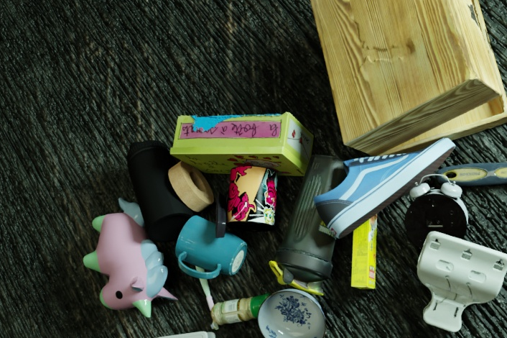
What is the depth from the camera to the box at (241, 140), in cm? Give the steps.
Opposite edges: (172, 141), (312, 144)
True span across the view ≈ 24.3 cm
Apparent span = √((312 − 172)² + (144 − 141)²) = 140 px
Focal length ≈ 660 px
Distance = focal length × true span / apparent span = 660 × 24.3 / 140 = 114.6 cm
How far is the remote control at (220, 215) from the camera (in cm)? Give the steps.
Opposite edges: (217, 191), (218, 237)
True span across the view ≈ 8.0 cm
Apparent span = √((218 − 217)² + (237 − 191)²) = 46 px
Distance = focal length × true span / apparent span = 660 × 8.0 / 46 = 114.8 cm
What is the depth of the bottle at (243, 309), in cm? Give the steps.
Opposite edges: (210, 310), (269, 295)
True span across the view ≈ 10.3 cm
Apparent span = √((269 − 210)² + (310 − 295)²) = 61 px
Distance = focal length × true span / apparent span = 660 × 10.3 / 61 = 111.4 cm
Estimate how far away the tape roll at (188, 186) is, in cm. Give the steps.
Opposite edges: (176, 163), (206, 207)
True span across the view ≈ 9.5 cm
Apparent span = √((206 − 176)² + (207 − 163)²) = 53 px
Distance = focal length × true span / apparent span = 660 × 9.5 / 53 = 118.3 cm
